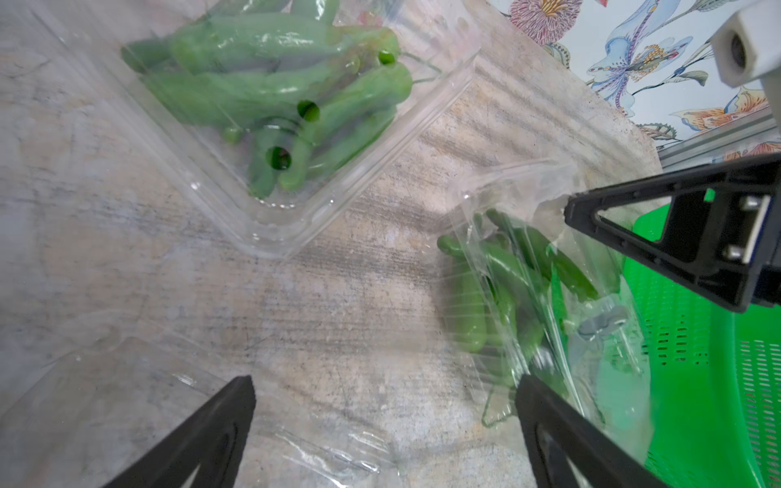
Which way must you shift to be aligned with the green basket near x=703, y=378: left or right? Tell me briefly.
Right for the green basket.
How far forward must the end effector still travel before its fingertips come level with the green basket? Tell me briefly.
Approximately 6.2 cm.
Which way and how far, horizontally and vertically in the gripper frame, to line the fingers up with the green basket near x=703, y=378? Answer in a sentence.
Move the gripper 21.4 cm to the right and 7.5 cm down.
